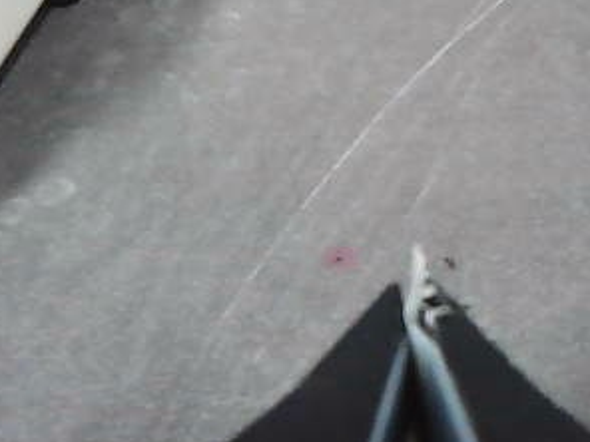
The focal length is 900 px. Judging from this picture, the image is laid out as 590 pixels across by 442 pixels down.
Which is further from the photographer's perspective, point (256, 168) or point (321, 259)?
point (256, 168)

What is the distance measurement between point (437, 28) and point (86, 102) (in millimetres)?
142

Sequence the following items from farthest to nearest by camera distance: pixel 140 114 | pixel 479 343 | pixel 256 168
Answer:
pixel 140 114 → pixel 256 168 → pixel 479 343

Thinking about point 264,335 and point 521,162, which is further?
point 521,162

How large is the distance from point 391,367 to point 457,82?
24.4cm

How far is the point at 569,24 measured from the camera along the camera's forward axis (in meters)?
0.351

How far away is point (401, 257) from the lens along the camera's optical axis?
0.266 metres

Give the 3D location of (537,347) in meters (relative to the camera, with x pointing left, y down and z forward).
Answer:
(-0.063, 0.033, 0.234)

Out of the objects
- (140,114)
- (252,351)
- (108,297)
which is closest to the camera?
(252,351)

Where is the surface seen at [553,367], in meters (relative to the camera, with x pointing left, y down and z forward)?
(-0.066, 0.038, 0.229)

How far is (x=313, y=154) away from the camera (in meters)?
0.312

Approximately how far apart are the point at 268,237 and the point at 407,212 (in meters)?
0.044

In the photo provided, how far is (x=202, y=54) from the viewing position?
37.7cm

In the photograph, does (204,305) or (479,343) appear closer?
(479,343)

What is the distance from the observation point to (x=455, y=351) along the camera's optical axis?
105 mm

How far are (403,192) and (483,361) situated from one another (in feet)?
0.619

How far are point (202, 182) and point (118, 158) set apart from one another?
0.037 m

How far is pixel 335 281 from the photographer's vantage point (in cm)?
26.3

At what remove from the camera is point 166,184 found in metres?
0.313

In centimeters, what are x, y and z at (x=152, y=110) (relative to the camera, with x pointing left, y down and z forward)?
(5.4, -4.2, 35.0)

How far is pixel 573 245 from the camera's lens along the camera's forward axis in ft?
0.849

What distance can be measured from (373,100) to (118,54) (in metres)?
0.119

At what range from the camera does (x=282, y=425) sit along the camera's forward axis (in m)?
0.090
